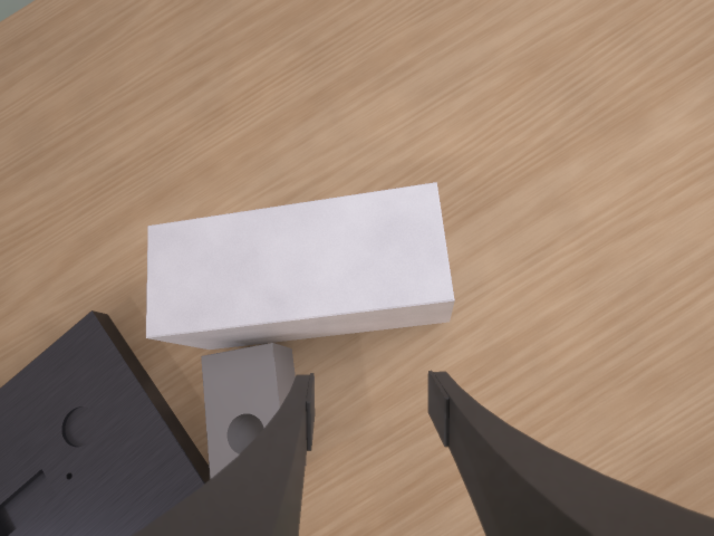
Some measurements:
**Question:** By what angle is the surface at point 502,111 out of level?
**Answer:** 0°

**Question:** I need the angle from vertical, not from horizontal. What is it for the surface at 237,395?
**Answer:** 90°

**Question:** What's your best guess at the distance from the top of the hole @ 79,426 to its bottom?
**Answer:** 0.3 centimeters

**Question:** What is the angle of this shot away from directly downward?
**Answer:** 17°

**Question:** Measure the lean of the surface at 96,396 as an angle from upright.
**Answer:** 90°

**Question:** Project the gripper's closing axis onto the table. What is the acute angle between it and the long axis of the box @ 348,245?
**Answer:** 4°

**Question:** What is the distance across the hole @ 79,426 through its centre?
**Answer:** 2.5 centimeters

